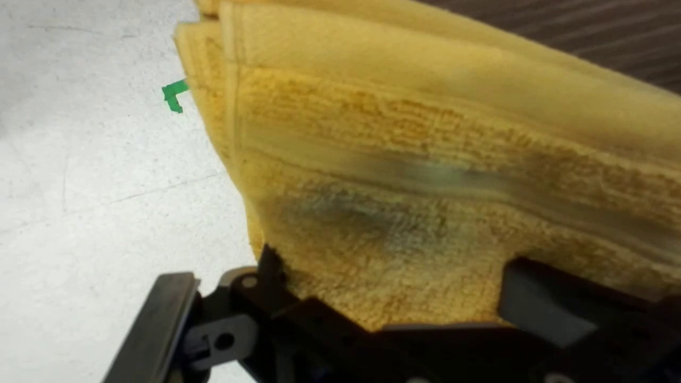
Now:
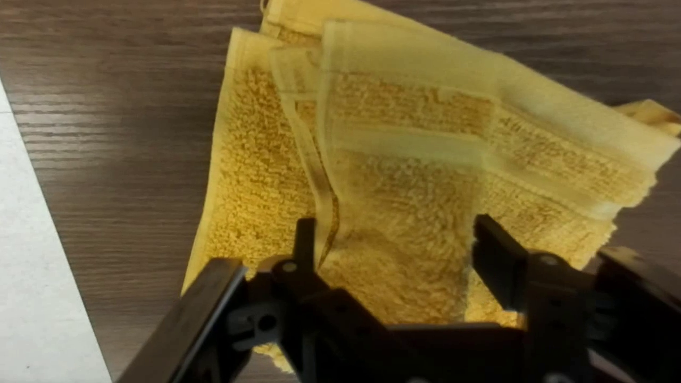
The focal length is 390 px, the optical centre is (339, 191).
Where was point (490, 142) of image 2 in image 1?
moved
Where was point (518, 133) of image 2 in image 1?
moved
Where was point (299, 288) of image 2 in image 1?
on the gripper
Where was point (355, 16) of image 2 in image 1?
out of view
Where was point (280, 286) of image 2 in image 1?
on the gripper
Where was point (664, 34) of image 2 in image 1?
out of view
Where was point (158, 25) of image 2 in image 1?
out of view
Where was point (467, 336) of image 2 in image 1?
on the gripper
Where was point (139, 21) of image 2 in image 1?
out of view
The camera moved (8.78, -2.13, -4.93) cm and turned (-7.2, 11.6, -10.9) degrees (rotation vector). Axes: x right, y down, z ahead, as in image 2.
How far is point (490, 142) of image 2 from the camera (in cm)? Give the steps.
In image 1: it moved, so can't triangulate
Depth ~ 15.0 cm
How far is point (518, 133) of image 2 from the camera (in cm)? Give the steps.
In image 1: it moved, so can't triangulate
Depth ~ 15.1 cm
